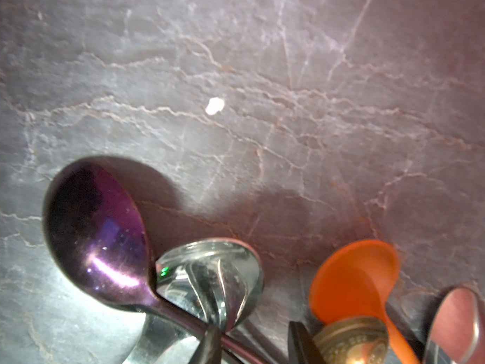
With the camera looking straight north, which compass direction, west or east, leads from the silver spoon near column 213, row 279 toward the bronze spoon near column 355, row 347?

East

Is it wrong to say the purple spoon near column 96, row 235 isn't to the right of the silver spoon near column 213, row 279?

No

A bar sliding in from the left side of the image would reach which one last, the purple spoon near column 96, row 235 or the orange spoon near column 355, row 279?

The orange spoon

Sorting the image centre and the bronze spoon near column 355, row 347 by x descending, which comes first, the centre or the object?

The object

